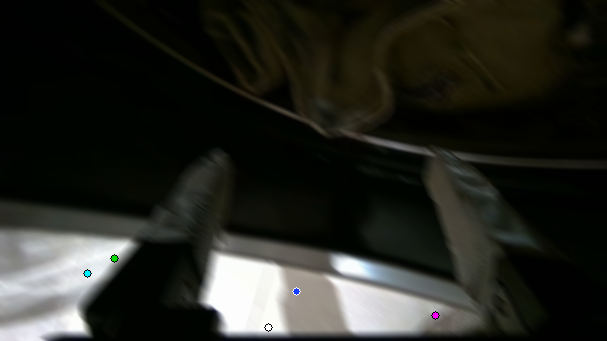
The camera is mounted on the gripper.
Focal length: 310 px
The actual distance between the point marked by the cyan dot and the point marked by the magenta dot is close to 702 millimeters.
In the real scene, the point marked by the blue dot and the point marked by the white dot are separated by 89 millimeters, point to point.
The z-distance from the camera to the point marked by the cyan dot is 580 millimeters.
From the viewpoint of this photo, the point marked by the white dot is 604 millimeters away.
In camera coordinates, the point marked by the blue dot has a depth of 614 millimeters.
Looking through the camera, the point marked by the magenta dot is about 638 millimeters away.
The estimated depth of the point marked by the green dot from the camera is 587 millimeters.
